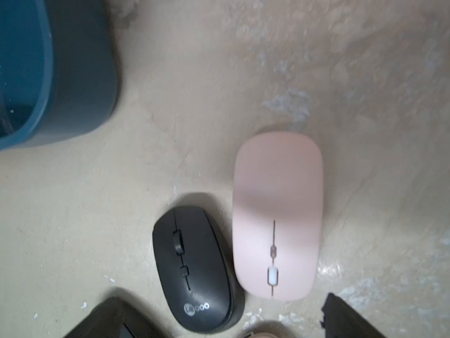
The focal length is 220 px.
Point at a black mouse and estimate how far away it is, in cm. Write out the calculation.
Pixel: (203, 291)
Edges: (161, 282), (231, 257)
Size in pixels = √((231 - 161)² + (282 - 257)²) = 74 px
Physical size ≈ 5.7 cm
Depth = focal length · physical size / size in pixels = 220 · 5.7 / 74 = 16.9 cm
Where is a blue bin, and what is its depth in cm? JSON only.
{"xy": [17, 71], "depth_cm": 19.9}
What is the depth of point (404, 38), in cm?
12.6
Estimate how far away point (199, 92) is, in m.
0.162
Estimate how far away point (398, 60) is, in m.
0.129
